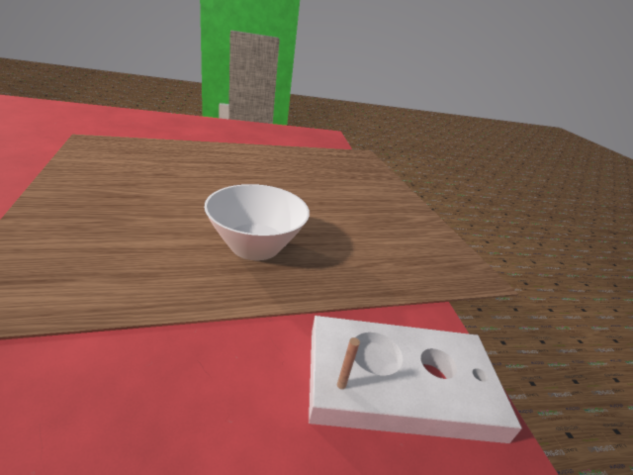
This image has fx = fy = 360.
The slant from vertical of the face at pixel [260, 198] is 27°.
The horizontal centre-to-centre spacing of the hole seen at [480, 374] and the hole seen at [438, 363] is 0.9 inches.
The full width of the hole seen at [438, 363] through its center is 0.8 inches.
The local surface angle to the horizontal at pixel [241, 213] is 60°.
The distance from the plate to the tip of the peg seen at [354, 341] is 1.3 inches.
